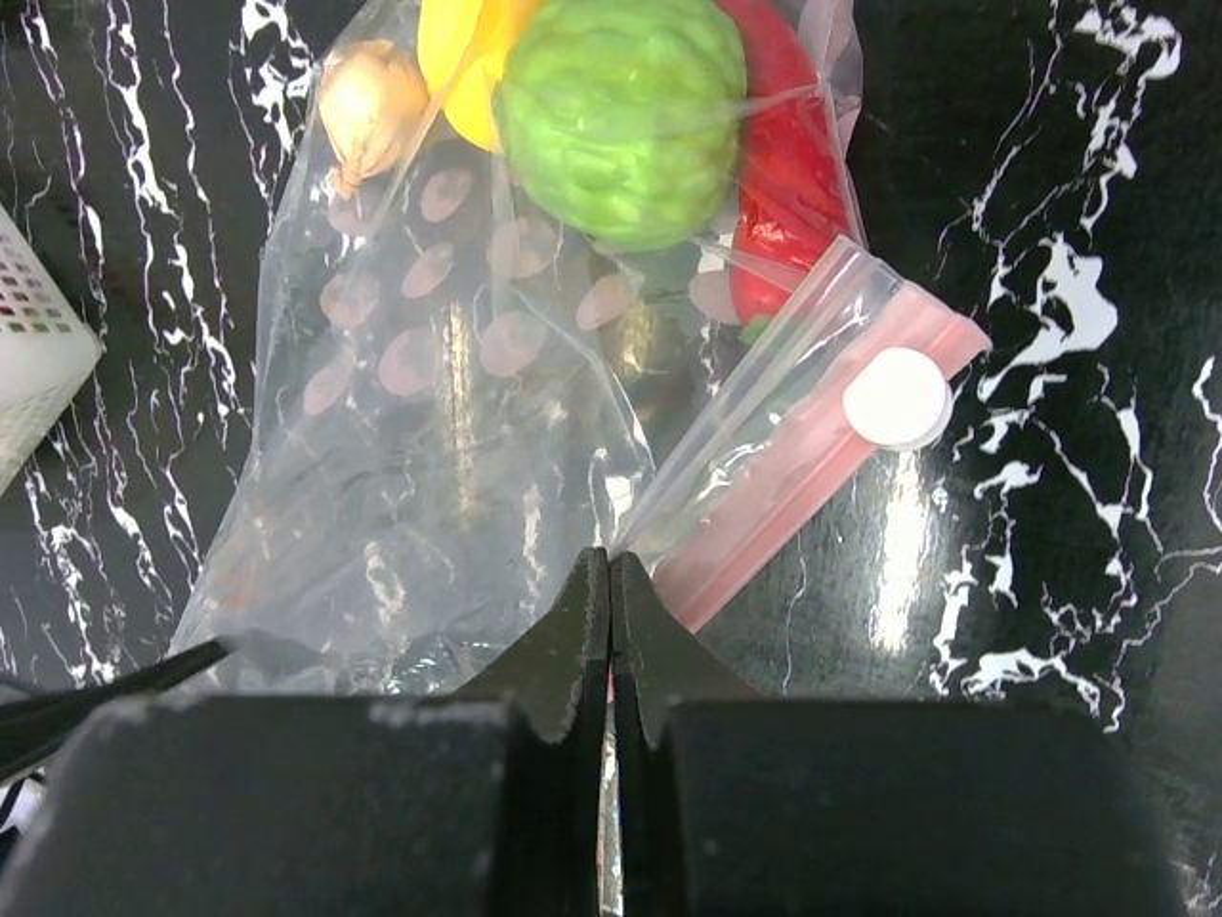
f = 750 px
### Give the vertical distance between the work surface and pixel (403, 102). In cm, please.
Approx. 3.1 centimetres.

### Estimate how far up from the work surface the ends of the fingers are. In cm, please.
Approx. 16.9 centimetres.

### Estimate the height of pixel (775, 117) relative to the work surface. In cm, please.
Approx. 6.0 centimetres.

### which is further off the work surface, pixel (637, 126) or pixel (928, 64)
Pixel (637, 126).

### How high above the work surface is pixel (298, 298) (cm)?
Approx. 0.0 centimetres.

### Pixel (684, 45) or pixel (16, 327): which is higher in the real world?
Pixel (684, 45).

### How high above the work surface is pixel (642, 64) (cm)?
Approx. 9.2 centimetres.

